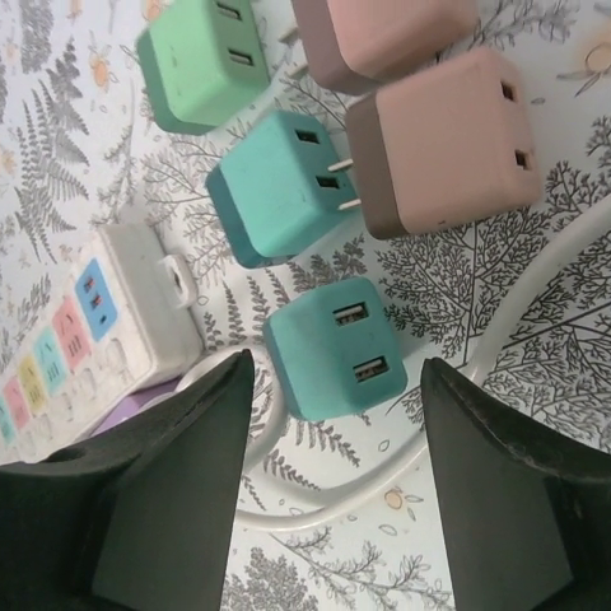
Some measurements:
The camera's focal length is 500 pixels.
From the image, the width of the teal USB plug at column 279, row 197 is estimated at 5 cm.
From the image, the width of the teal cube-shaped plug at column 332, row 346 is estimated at 4 cm.
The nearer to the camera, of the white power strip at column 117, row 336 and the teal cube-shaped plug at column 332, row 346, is the teal cube-shaped plug.
